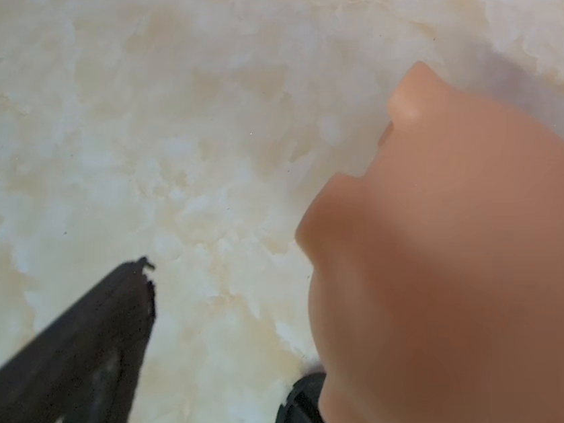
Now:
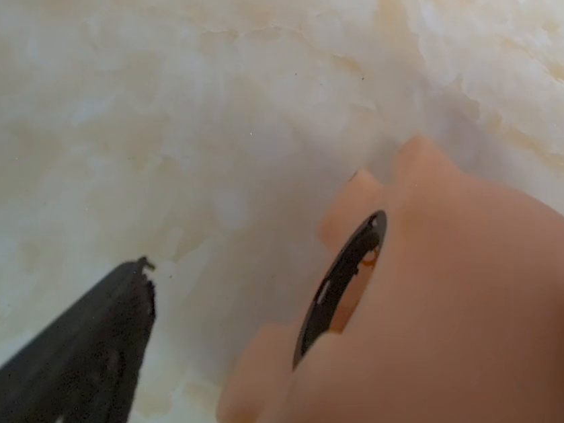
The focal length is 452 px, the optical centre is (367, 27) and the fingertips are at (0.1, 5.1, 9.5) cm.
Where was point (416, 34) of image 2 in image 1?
[483, 3]
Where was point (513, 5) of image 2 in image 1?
out of view
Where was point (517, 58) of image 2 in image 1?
out of view
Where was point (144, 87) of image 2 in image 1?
[271, 45]
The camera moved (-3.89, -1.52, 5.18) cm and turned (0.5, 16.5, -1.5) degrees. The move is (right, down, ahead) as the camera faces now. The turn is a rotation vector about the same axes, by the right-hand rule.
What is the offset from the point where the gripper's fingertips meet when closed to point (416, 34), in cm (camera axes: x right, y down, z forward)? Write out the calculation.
In image 1: (483, 3)
Lens distortion: small
With the camera's turn undone = (483, 3) rotated by (-0.5, -16.5, 1.5) degrees = (351, 9)
Shift in x = 351 - 416 = -65 px
Pixels from centre = 351 - 367 = -16 px
Depth = (focal length * move right - pixels from centre * move ahead) / shift = (452 * (-3.89) - (-16) * 5.18) / (-65) = (-1758.28 - (-82.88)) / (-65) = -1675.4 / (-65) = 25.8 cm
Right of the camera = (x - centre x) * depth / focal length = (416 - 367) * 25.8 / 452 = 2.8 cm
Down from the camera = (y - centre y) * depth / focal length = (34 - 27) * 25.8 / 452 = 0.4 cm
From the fingertips = (right, down, depth) - fingertips = (2.8, 0.4, 25.8) - (0.1, 5.1, 9.5) = (2.7, -4.7, 16.3) cm
Would closing now pinch that exact spot? no
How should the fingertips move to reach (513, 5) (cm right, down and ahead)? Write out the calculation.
In image 1: out of view, so can't triangulate
Depth by eye ~ 28.2 cm
Right of the camera = (x - centre x) * depth / focal length = (513 - 367) * 28.2 / 452 = 9.1 cm
Down from the camera = (y - centre y) * depth / focal length = (5 - 27) * 28.2 / 452 = -1.4 cm
From the fingertips = (right, down, depth) - fingertips = (9.1, -1.4, 28.2) - (0.1, 5.1, 9.5) = (9.0, -6.5, 18.7) cm
Would closing now pinch that exact spot? no
